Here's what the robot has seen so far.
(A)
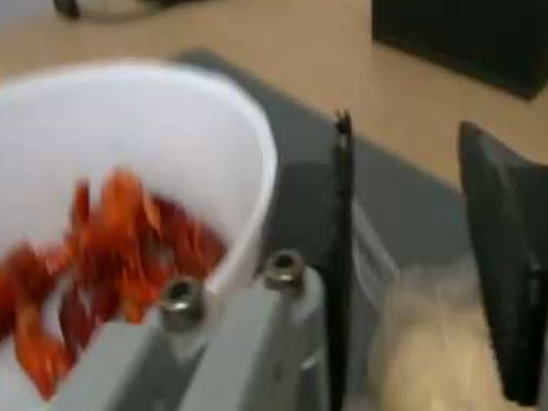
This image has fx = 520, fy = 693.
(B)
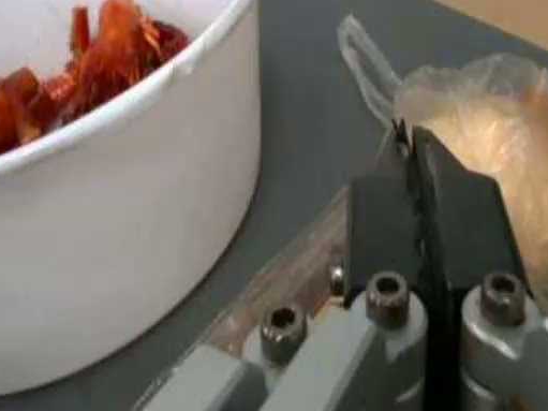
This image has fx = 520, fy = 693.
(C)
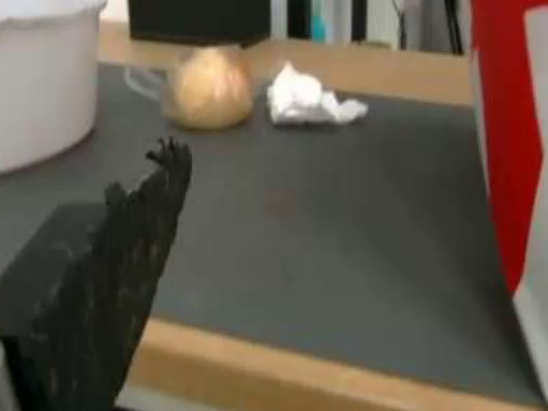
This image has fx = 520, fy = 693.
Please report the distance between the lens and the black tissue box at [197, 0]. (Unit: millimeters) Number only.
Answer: 826
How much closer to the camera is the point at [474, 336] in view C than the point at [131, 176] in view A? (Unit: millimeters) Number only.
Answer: 87
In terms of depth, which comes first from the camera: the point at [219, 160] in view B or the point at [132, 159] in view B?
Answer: point at [132, 159] in view B
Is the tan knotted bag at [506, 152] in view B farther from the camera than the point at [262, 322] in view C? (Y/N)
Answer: N.
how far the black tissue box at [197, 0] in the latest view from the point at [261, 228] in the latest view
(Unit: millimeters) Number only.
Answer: 530
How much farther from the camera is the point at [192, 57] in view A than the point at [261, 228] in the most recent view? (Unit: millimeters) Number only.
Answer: 252
